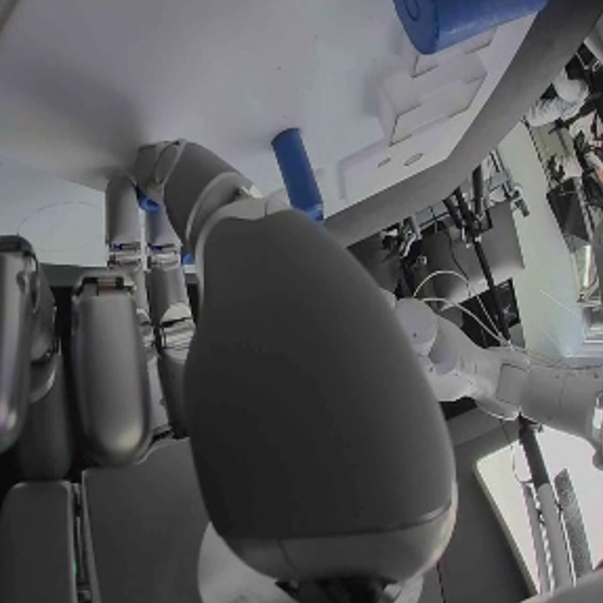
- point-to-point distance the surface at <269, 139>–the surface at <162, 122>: 6 cm
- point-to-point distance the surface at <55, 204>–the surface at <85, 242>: 5 cm
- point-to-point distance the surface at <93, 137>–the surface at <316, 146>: 15 cm
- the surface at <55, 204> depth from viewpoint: 10 cm
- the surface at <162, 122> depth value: 9 cm
